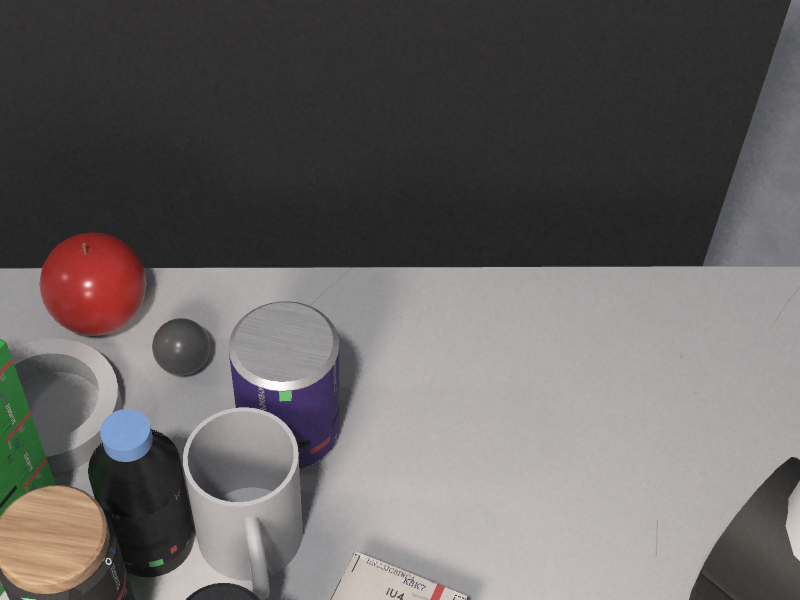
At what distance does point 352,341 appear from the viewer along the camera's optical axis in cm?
102.1

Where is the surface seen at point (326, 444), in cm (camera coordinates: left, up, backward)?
(5.2, -10.3, -94.1)

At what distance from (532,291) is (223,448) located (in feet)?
0.991

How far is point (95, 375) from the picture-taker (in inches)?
37.99

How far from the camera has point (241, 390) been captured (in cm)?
88.6

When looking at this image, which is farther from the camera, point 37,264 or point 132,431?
point 37,264

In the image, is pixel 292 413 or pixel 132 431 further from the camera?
pixel 292 413

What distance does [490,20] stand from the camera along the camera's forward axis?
1.195m

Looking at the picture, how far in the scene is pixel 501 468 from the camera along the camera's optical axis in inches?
37.61

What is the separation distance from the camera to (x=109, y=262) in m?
0.973

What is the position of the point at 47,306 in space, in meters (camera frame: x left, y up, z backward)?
(0.262, -0.005, -0.982)

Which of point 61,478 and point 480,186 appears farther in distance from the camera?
point 480,186

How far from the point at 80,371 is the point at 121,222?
1.428ft

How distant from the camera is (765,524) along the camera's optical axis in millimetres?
784

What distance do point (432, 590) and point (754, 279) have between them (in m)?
0.396

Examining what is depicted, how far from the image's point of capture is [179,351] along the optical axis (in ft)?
3.167

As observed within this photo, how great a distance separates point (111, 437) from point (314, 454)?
7.21 inches
